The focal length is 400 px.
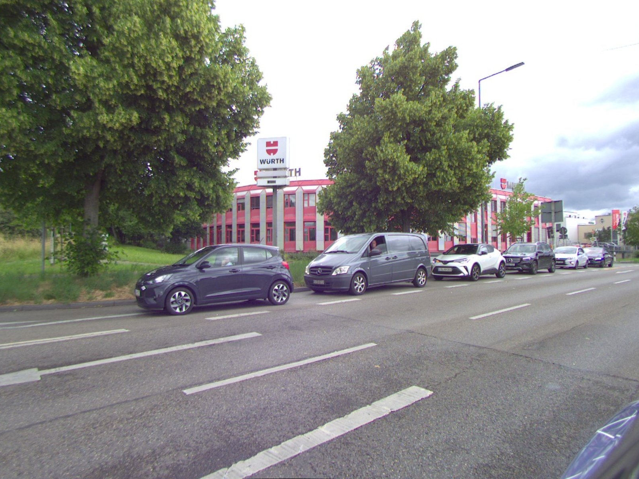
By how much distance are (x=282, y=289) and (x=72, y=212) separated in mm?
7083

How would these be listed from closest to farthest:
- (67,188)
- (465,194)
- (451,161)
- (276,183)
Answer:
(67,188) → (451,161) → (465,194) → (276,183)

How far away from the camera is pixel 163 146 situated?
11066mm

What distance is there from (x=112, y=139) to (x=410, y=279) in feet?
31.9

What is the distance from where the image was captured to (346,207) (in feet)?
63.6

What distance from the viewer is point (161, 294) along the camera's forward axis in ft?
25.8

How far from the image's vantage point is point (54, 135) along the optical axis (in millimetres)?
9822

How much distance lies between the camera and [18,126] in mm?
8712

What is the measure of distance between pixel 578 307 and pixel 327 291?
20.7 feet

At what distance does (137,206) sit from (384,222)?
11710mm

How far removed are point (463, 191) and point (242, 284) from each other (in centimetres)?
1325

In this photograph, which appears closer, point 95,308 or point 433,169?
point 95,308

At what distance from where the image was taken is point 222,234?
4573 cm

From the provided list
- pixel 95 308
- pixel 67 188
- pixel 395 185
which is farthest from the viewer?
pixel 395 185

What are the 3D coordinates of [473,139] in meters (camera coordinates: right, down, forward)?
(6.41, -4.00, 16.97)

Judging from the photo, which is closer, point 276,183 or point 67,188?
point 67,188

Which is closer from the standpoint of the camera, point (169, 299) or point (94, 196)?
point (169, 299)

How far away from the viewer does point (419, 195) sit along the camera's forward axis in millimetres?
17871

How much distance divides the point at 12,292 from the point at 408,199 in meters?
15.2

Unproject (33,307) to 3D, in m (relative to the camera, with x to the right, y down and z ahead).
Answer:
(-6.89, 1.58, 9.13)

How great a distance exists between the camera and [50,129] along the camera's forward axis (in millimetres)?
9944

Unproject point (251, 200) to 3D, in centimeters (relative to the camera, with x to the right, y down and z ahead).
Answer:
(-750, -412, 4278)

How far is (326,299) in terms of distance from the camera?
32.9 feet
